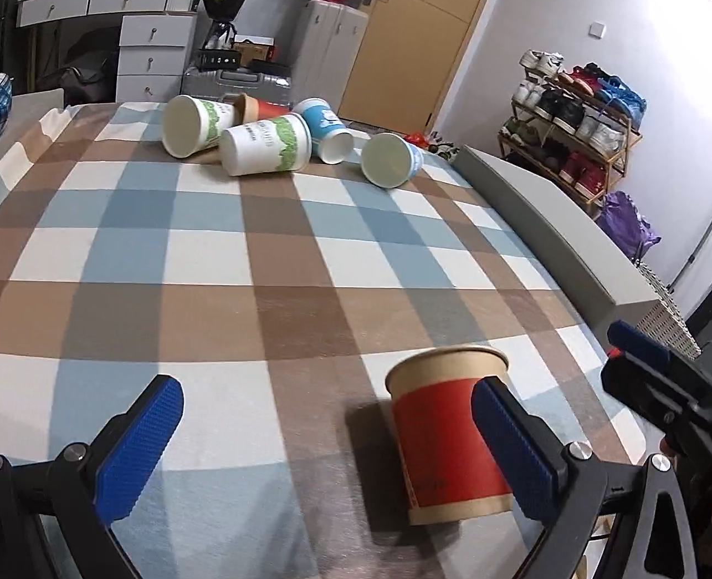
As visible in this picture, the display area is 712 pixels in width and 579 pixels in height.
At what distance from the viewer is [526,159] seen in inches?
58.43

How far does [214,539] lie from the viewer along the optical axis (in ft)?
0.370

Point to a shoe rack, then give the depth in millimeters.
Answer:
(577, 125), 1128 millimeters

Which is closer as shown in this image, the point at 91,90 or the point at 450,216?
the point at 450,216

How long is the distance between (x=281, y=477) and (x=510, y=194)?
532mm

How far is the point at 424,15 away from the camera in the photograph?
166.5cm

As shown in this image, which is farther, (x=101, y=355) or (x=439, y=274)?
(x=439, y=274)

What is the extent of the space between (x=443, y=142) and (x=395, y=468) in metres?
2.545

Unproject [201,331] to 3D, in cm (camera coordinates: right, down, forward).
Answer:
(-9.3, 2.6, 19.1)

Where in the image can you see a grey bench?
(547, 213)

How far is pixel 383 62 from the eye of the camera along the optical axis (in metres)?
1.865

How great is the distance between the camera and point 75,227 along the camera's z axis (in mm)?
203

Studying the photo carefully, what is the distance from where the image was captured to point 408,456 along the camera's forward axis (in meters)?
0.150

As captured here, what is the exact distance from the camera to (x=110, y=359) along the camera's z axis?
5.98 inches

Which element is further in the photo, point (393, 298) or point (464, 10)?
point (464, 10)

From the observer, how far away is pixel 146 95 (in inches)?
47.00

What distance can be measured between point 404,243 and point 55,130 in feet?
1.538

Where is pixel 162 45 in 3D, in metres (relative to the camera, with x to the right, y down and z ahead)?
(-0.842, -1.102, 1.057)

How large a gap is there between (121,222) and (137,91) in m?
1.528
